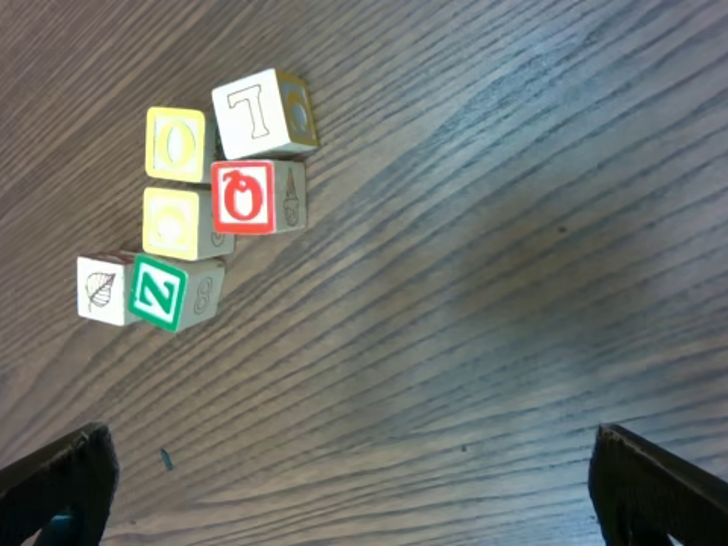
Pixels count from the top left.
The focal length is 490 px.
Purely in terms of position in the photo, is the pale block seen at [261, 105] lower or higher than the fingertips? higher
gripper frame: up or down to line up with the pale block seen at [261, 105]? up
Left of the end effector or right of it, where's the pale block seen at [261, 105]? left
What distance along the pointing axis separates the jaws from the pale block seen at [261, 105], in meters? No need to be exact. 0.13 m
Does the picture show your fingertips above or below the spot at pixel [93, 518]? above
